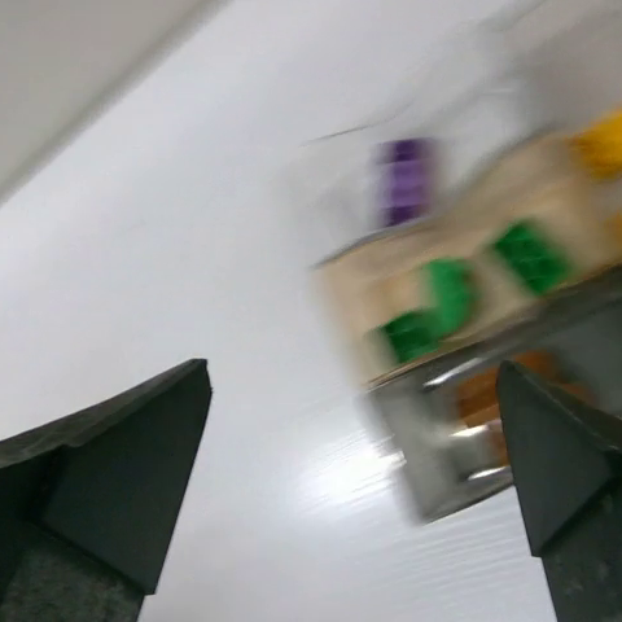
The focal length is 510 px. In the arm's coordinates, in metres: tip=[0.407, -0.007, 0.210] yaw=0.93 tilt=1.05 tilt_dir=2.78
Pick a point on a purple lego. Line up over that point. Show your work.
Purple lego: pixel (407, 156)
Going straight down, the gripper lands at: (497, 369)
Offset right in the picture: about -0.052 m
Offset up in the picture: about 0.143 m
Picture right, in the arm's axes = (cos(yaw), sin(yaw)) = (cos(0.93), sin(0.93)) = (0.598, 0.802)
Picture up, in the arm's axes = (-sin(yaw), cos(yaw)) = (-0.802, 0.598)
Move = offset right * picture right + offset up * picture up = -0.052 * (0.598, 0.802) + 0.143 * (-0.802, 0.598) = (-0.146, 0.044) m
Target = tip + move = (0.407, -0.007) + (-0.146, 0.044) = (0.261, 0.037) m
Length of the move = sqrt((-0.146)^2 + 0.044^2) = 0.152 m
Already lined up (within 0.02 m)? 0.152 >= 0.02, so no
